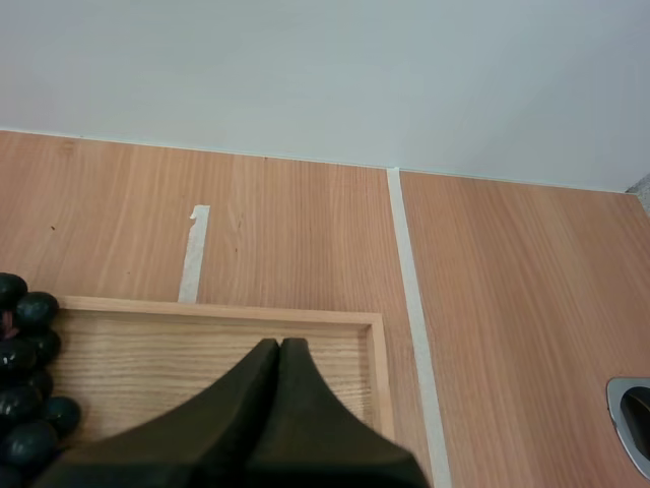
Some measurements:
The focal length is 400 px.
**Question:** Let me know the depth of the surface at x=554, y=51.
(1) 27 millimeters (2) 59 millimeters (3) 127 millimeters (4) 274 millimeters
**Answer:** 4

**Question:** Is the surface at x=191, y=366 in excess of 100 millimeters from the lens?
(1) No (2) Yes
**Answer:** 2

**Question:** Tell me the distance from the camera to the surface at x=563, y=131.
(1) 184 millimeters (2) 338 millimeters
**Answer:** 2

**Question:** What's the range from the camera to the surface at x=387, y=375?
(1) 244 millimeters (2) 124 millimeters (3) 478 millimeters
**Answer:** 1

